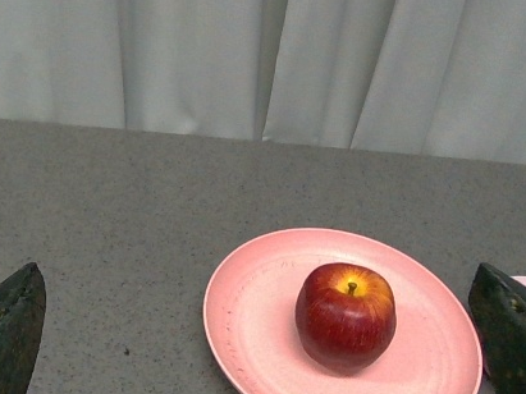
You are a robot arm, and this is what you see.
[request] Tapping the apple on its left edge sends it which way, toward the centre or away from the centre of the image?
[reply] away from the centre
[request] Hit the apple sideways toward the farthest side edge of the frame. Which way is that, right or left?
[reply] left
